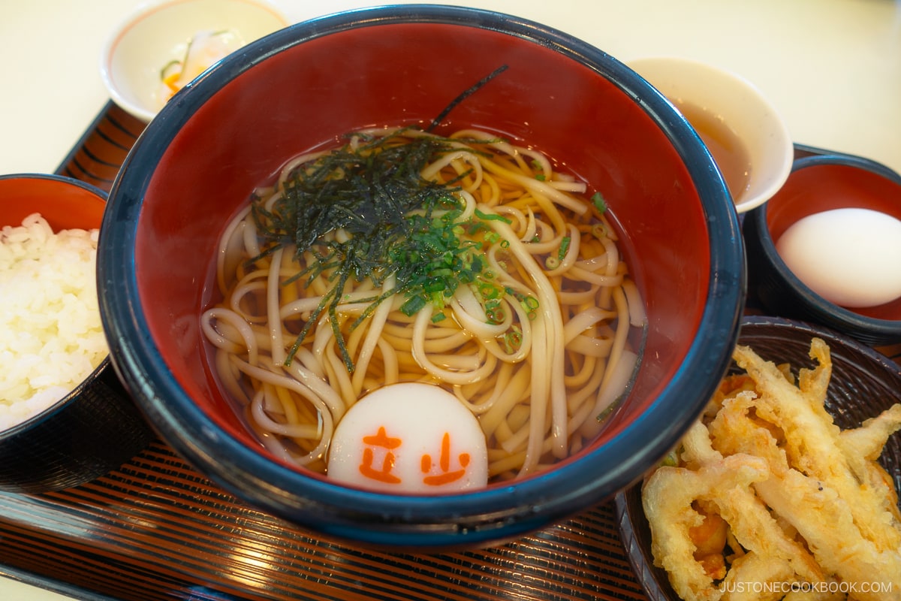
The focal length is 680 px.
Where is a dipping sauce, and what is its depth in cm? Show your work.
Location: (721, 146)
Edge pixels: (692, 103), (747, 188)
Size in the image = √((747 − 692)² + (188 − 103)²) = 101 px
Actual size ≈ 4.6 cm
Distance = focal length × actual size / size in the image = 680 × 4.6 / 101 = 31.0 cm
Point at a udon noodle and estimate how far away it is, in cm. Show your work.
Location: (440, 320)
Edge pixels: (202, 316), (638, 298)
Size in the image = √((638 − 202)² + (316 − 298)²) = 436 px
Actual size ≈ 15.4 cm
Distance = focal length × actual size / size in the image = 680 × 15.4 / 436 = 24.0 cm
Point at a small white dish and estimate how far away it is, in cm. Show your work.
Location: (728, 123)
Edge pixels: (665, 57), (782, 183)
Size in the image = √((782 − 665)² + (183 − 57)²) = 172 px
Actual size ≈ 7.6 cm
Distance = focal length × actual size / size in the image = 680 × 7.6 / 172 = 30.0 cm
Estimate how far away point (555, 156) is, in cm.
26.6
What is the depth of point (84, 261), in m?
0.250
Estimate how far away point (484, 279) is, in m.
0.242
